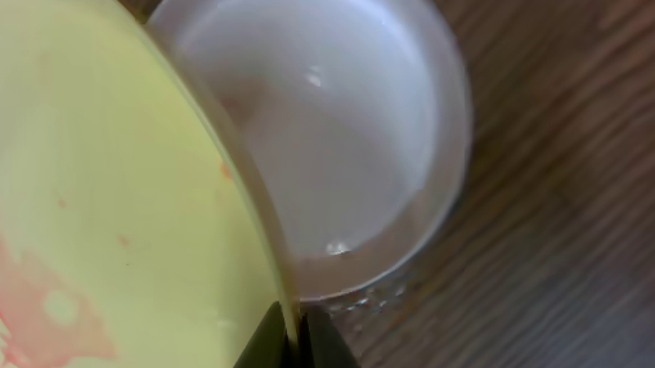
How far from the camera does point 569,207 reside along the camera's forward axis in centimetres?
21.5

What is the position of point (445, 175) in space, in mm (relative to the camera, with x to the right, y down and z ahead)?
(58, -4, 210)

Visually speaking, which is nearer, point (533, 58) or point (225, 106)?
point (533, 58)

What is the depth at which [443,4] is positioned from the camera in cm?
21.5

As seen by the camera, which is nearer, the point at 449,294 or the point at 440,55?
the point at 440,55

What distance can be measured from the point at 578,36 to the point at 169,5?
213mm

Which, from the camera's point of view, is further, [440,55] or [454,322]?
[454,322]

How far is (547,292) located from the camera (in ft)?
0.726

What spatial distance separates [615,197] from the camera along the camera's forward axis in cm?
21.1

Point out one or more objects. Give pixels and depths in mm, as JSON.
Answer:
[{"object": "white plate", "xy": [324, 135], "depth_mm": 222}]

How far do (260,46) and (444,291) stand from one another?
0.167 m

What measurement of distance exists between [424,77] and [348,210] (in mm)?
77

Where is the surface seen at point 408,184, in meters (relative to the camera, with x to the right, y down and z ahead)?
(0.041, 0.000, 0.217)

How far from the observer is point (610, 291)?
21.6 centimetres

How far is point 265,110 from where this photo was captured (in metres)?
0.231

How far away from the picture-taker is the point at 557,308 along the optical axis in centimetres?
22.1

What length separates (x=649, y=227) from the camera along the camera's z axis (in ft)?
0.690

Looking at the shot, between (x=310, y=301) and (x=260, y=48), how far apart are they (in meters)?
0.142
